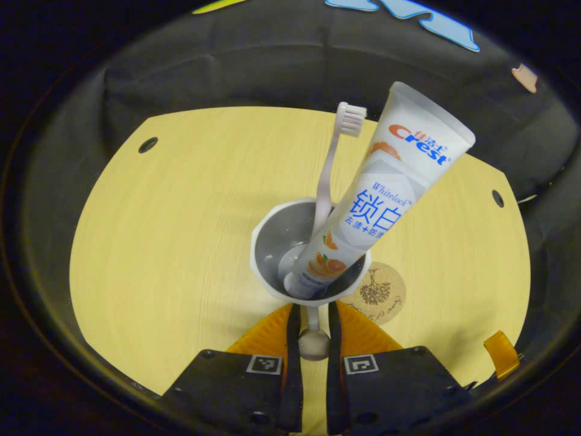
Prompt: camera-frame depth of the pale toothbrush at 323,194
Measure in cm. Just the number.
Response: 11.5

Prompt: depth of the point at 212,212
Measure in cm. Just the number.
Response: 27.6

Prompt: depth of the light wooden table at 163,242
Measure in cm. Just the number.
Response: 24.9

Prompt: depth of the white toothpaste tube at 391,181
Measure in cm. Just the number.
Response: 6.5

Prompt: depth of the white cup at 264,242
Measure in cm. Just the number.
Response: 12.7

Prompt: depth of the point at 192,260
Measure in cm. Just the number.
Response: 23.9

